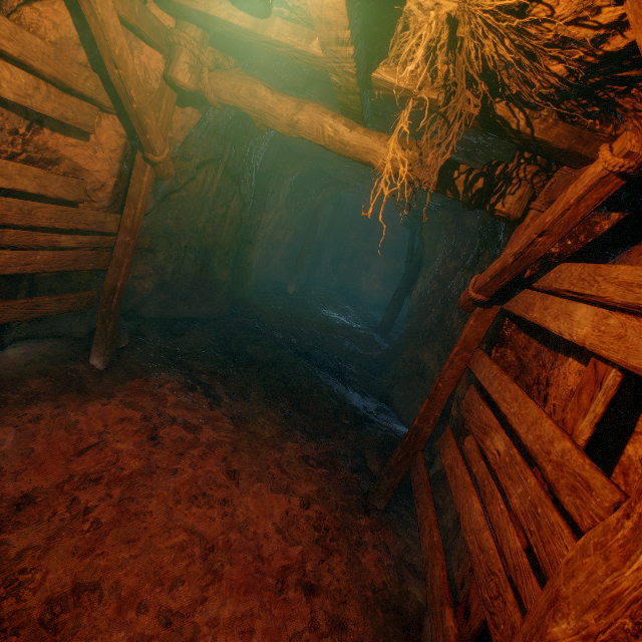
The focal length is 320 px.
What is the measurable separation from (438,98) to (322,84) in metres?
2.38

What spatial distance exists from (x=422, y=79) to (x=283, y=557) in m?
4.09

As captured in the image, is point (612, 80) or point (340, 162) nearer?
point (612, 80)

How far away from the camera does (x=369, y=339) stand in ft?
35.4

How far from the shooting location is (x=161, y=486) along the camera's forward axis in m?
3.13

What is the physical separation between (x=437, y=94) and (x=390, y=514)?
4.45 metres

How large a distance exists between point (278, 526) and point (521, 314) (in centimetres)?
305

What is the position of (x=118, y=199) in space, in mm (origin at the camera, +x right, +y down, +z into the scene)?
(-2669, -1609, 4238)

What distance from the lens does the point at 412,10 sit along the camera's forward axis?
87.3 inches

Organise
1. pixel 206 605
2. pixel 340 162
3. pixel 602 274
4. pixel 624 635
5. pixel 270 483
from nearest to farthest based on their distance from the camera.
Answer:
1. pixel 624 635
2. pixel 602 274
3. pixel 206 605
4. pixel 270 483
5. pixel 340 162

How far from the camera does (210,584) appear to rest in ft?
8.66

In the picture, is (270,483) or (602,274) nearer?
(602,274)

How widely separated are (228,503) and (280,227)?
918cm

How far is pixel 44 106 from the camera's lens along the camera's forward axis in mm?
2752

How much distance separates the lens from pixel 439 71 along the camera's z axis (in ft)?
8.04

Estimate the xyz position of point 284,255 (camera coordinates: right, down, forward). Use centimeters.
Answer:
(-153, -274, 1339)

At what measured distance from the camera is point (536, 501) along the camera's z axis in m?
1.75

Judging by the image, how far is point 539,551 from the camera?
5.23 ft

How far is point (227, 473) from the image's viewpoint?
361 centimetres

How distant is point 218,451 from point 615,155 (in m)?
4.33

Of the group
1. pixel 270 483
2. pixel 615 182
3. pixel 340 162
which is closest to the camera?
pixel 615 182

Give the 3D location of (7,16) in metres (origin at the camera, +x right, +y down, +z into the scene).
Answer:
(-2.29, -2.22, 2.34)

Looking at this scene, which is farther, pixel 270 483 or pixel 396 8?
pixel 270 483
